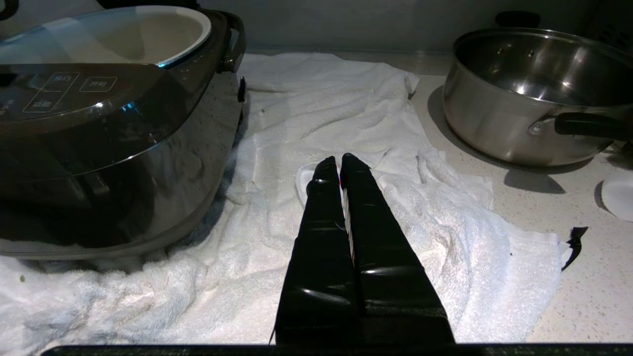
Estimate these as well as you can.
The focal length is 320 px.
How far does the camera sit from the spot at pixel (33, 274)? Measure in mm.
Around 315 mm.
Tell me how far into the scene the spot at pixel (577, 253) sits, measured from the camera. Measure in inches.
Its depth is about 13.8 in.
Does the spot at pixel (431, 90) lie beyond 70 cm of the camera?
No
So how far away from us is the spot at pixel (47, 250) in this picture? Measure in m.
Approximately 0.267 m.
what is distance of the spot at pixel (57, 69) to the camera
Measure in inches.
9.0 in from the camera.
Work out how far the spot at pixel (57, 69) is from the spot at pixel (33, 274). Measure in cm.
About 21.4 cm.
